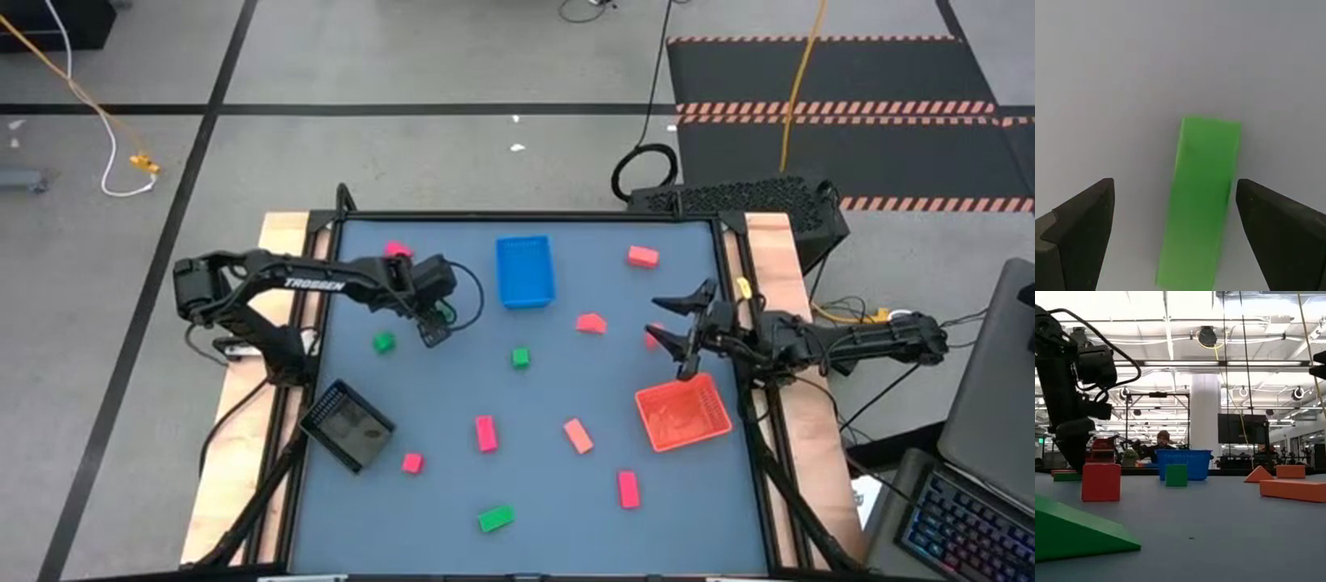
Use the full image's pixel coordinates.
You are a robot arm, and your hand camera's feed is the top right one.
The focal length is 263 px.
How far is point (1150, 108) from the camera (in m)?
0.123
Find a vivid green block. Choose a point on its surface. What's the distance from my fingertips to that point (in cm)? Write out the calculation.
Where the fingertips would meet: pixel (1177, 193), depth ≈ 11.0 cm
Vivid green block: pixel (1199, 198), depth ≈ 10.7 cm
Forward = object depth - fingertip depth = 10.7 - 11.0 = -0.3 cm
Right of the fingertips ≈ 0.9 cm
Down from the fingertips ≈ 0.2 cm
Total distance = sqrt(forward^2 + right^2 + down^2) = sqrt((-0.3)^2 + 0.9^2 + 0.2^2) = 1.0 cm
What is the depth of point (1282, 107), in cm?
11.5
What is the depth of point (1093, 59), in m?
0.125
